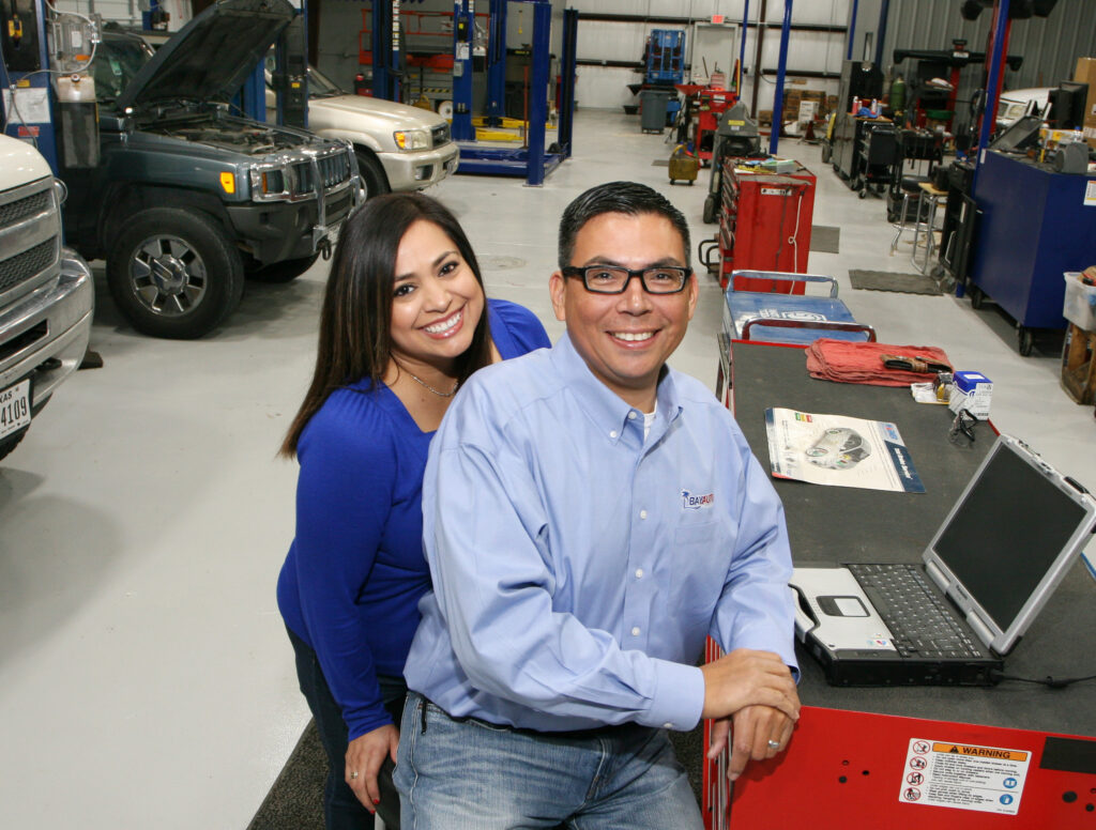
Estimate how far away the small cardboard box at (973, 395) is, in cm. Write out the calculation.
Endpoints: (976, 371), (976, 419)
Real size ≈ 14.6 cm
Size in pixels = 419 − 371 = 48 px
Focal length ≈ 970 px
Distance from the camera = focal length × real size ÷ size in pixels = 970 × 14.6 ÷ 48 = 295.0 cm
